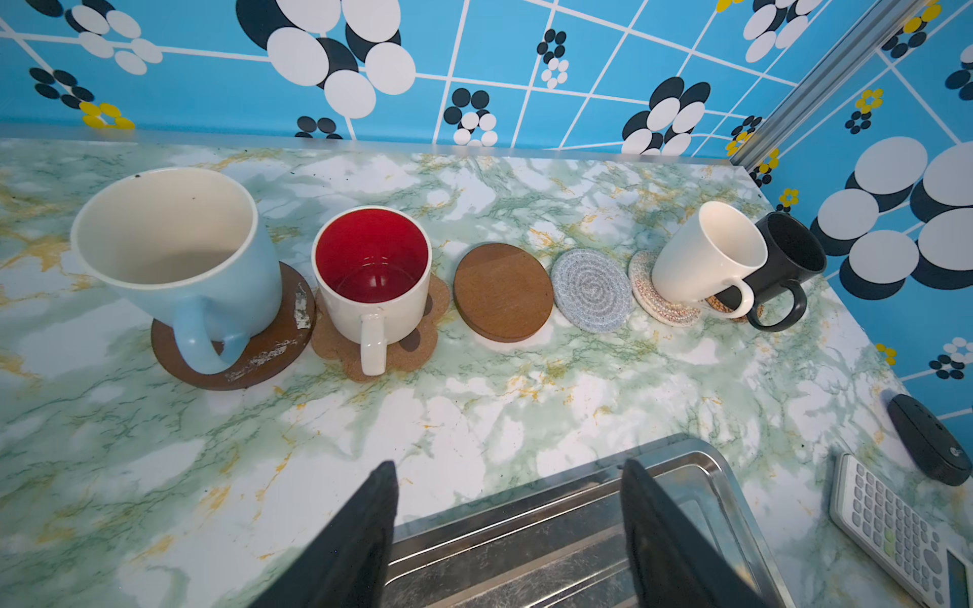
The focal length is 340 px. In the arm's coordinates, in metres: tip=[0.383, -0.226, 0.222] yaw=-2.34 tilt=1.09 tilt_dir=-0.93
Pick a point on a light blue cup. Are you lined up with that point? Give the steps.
Light blue cup: at (170, 237)
Going straight down, the gripper lands at: (424, 512)
Error right in the picture ≈ -0.201 m
Error up in the picture ≈ 0.145 m
Picture right, in the arm's axes = (cos(yaw), sin(yaw)) = (cos(-2.34), sin(-2.34)) = (-0.696, -0.718)
Picture up, in the arm's axes = (-sin(yaw), cos(yaw)) = (0.718, -0.696)
Move = error right × picture right + error up × picture up = -0.201 × (-0.696, -0.718) + 0.145 × (0.718, -0.696) = (0.244, 0.043) m
New position = tip + move = (0.383, -0.226) + (0.244, 0.043) = (0.627, -0.183) m
Distance to move = √(0.244² + 0.043²) = 0.248 m
Lined up (within 0.02 m)? 0.248 ≥ 0.02, so no
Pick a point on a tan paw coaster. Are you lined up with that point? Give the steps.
Tan paw coaster: at (407, 353)
Going straight down, the gripper lands at: (424, 512)
Error right in the picture ≈ -0.031 m
Error up in the picture ≈ 0.116 m
Picture right, in the arm's axes = (cos(yaw), sin(yaw)) = (cos(-2.34), sin(-2.34)) = (-0.696, -0.718)
Picture up, in the arm's axes = (-sin(yaw), cos(yaw)) = (0.718, -0.696)
Move = error right × picture right + error up × picture up = -0.031 × (-0.696, -0.718) + 0.116 × (0.718, -0.696) = (0.105, -0.058) m
New position = tip + move = (0.383, -0.226) + (0.105, -0.058) = (0.488, -0.284) m
Distance to move = √(0.105² + (-0.058)²) = 0.120 m
Lined up (within 0.02 m)? 0.120 ≥ 0.02, so no
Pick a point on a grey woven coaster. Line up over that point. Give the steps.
Grey woven coaster: at (593, 290)
Going straight down, the gripper lands at: (424, 512)
Error right in the picture ≈ 0.169 m
Error up in the picture ≈ 0.211 m
Picture right, in the arm's axes = (cos(yaw), sin(yaw)) = (cos(-2.34), sin(-2.34)) = (-0.696, -0.718)
Picture up, in the arm's axes = (-sin(yaw), cos(yaw)) = (0.718, -0.696)
Move = error right × picture right + error up × picture up = 0.169 × (-0.696, -0.718) + 0.211 × (0.718, -0.696) = (0.034, -0.268) m
New position = tip + move = (0.383, -0.226) + (0.034, -0.268) = (0.417, -0.494) m
Distance to move = √(0.034² + (-0.268)²) = 0.270 m
Lined up before moving (within 0.02 m)? 0.270 ≥ 0.02, so no
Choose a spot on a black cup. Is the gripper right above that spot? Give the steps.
Black cup: at (798, 267)
Going straight down, the gripper lands at: (424, 512)
Error right in the picture ≈ 0.361 m
Error up in the picture ≈ 0.209 m
Picture right, in the arm's axes = (cos(yaw), sin(yaw)) = (cos(-2.34), sin(-2.34)) = (-0.696, -0.718)
Picture up, in the arm's axes = (-sin(yaw), cos(yaw)) = (0.718, -0.696)
Move = error right × picture right + error up × picture up = 0.361 × (-0.696, -0.718) + 0.209 × (0.718, -0.696) = (-0.101, -0.405) m
New position = tip + move = (0.383, -0.226) + (-0.101, -0.405) = (0.282, -0.631) m
Distance to move = √((-0.101)² + (-0.405)²) = 0.417 m
Lined up (within 0.02 m)? 0.417 ≥ 0.02, so no
